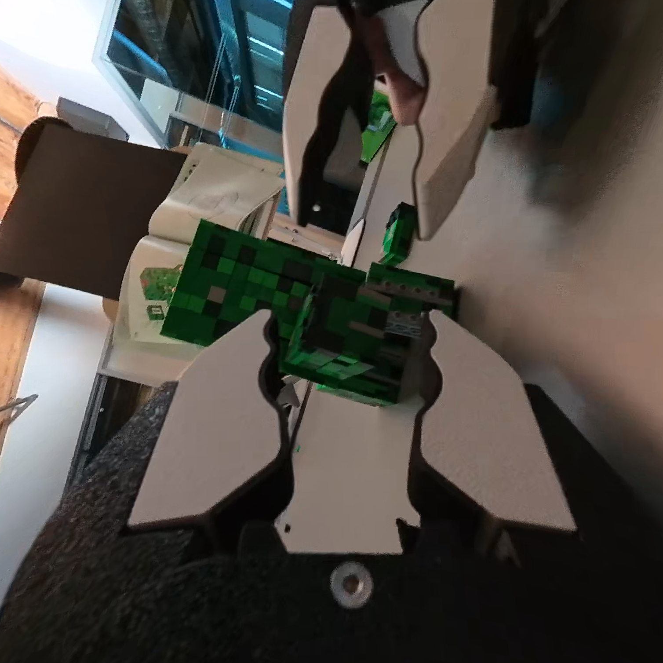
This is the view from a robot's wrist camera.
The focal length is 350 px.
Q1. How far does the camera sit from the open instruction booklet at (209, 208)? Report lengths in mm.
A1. Its depth is about 588 mm.

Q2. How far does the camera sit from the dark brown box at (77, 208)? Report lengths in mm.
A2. Its depth is about 649 mm.

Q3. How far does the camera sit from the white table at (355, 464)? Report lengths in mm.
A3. Its depth is about 273 mm.

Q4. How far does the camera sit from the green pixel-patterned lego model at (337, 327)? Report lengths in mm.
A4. Its depth is about 144 mm.

